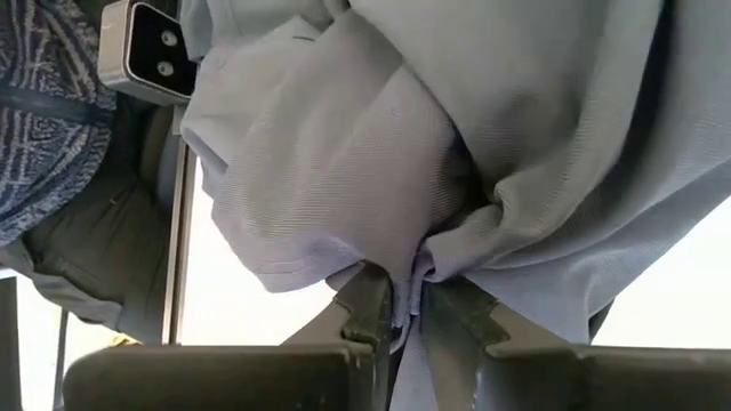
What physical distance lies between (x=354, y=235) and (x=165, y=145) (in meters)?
0.658

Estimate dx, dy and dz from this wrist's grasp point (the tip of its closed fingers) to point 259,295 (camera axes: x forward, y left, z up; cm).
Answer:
(11.1, 7.4, -3.4)

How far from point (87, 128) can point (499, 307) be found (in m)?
0.647

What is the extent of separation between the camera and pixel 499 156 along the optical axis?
0.102 m

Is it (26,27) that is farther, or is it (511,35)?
(26,27)

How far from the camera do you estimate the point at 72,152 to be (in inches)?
20.49

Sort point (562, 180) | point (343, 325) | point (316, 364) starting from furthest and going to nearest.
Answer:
point (562, 180), point (343, 325), point (316, 364)

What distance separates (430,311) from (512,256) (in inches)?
1.10

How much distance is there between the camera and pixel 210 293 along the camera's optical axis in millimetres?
235

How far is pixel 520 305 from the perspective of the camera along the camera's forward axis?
0.369 feet

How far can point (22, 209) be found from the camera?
1.669 ft

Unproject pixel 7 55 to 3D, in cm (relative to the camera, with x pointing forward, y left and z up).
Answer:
(44.1, 43.1, 18.2)

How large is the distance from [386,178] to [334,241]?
0.022 metres

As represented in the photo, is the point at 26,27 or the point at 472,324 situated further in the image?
the point at 26,27

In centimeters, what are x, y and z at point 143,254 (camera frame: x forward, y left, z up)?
(60.7, 37.0, -7.7)

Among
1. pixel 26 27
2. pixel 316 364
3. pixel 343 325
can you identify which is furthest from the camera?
pixel 26 27

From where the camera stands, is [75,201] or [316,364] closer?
[316,364]

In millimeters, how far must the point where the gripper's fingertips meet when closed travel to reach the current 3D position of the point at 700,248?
127

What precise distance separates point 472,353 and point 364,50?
92mm

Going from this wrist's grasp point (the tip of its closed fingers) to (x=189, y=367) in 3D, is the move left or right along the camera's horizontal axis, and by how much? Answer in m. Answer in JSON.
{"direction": "left", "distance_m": 0.027}

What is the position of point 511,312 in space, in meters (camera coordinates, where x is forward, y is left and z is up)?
(0.069, -0.027, -0.020)

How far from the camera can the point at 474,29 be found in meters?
0.100

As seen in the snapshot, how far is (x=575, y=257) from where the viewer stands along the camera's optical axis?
0.108 m

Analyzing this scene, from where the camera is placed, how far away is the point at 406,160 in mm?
100

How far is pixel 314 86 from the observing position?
0.112m

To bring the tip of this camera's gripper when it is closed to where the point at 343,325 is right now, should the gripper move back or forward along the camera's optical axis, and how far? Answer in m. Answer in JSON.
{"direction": "back", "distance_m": 0.045}

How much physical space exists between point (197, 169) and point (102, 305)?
1.562 feet
